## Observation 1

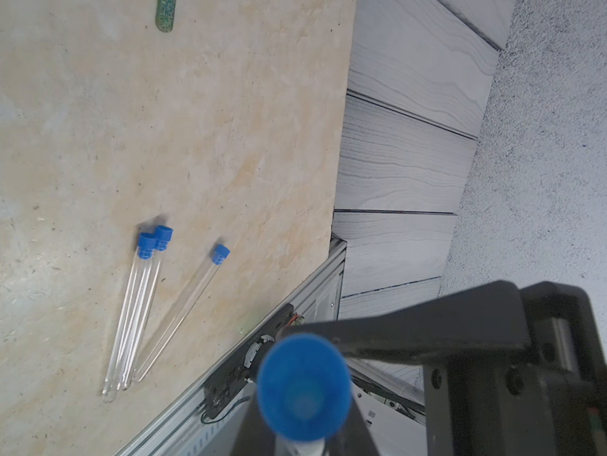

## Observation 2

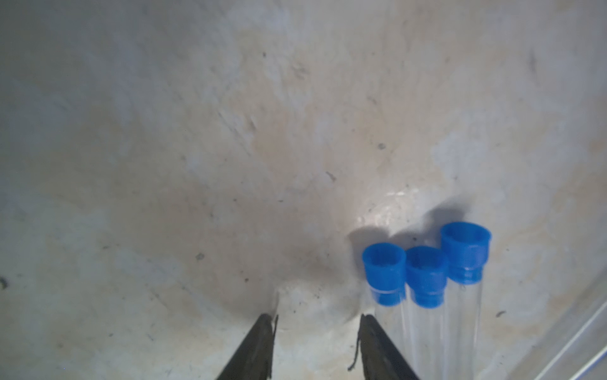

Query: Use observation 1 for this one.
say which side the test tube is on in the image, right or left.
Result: left
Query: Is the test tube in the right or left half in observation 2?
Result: right
